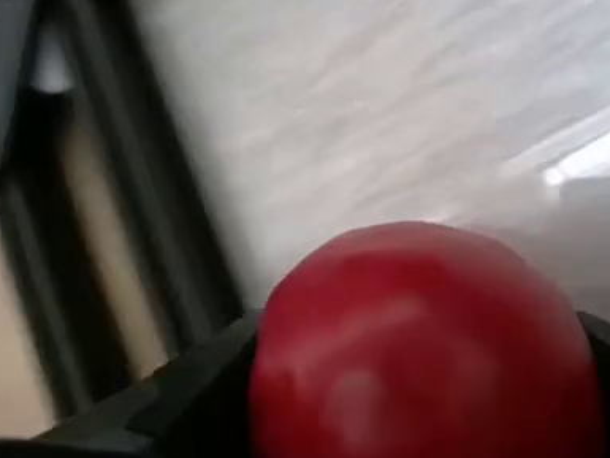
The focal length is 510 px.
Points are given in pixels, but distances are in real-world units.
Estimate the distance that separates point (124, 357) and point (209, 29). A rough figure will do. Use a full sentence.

Point (124, 357) and point (209, 29) sit about 111 mm from each other.

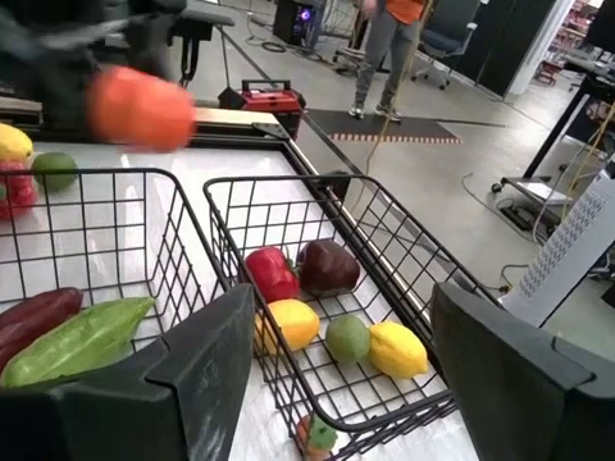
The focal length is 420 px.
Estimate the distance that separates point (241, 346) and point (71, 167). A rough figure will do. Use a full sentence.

Point (241, 346) and point (71, 167) sit about 533 mm from each other.

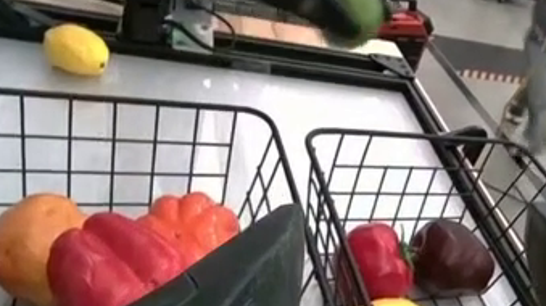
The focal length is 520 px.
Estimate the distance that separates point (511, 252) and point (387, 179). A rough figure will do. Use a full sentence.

Point (511, 252) and point (387, 179) sit about 163 mm from each other.

